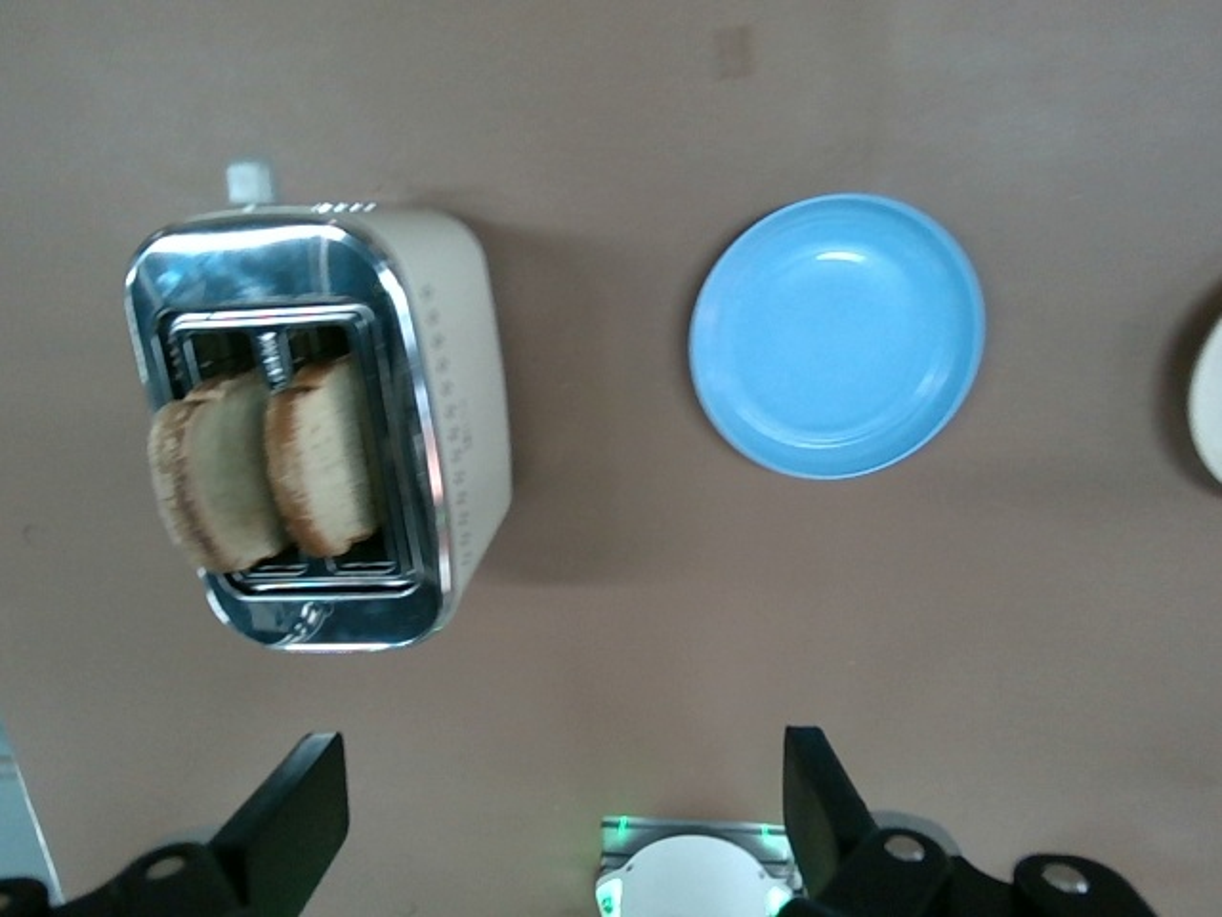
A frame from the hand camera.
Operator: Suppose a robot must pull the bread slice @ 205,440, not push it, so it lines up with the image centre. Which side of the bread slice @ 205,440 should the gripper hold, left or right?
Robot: right
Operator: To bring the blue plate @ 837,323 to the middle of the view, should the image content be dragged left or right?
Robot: left
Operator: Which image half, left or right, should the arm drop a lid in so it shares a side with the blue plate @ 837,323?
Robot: right
